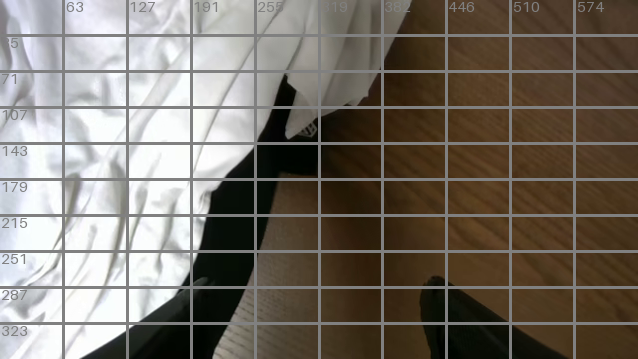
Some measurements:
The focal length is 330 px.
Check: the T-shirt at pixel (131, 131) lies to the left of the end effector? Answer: yep
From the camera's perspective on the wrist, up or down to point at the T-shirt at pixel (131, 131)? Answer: up
